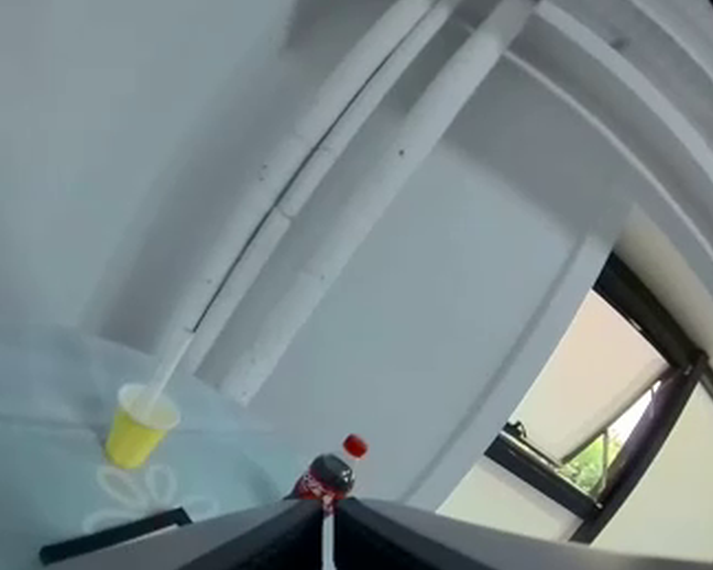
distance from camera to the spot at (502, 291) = 0.892 meters
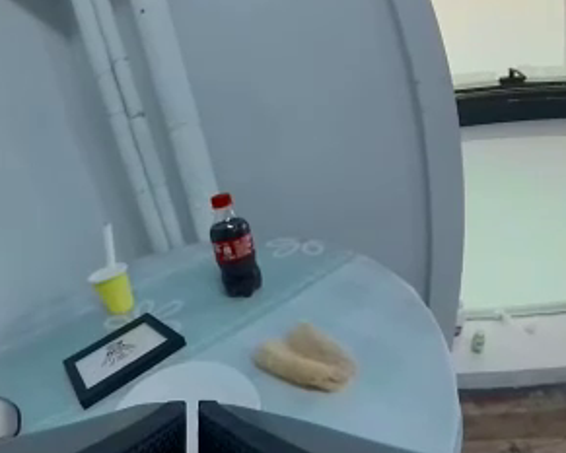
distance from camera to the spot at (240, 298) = 0.446 meters
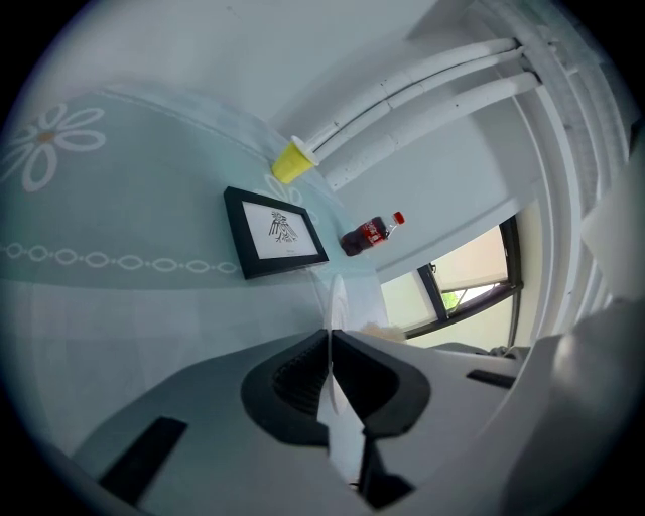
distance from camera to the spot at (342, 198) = 0.763 meters
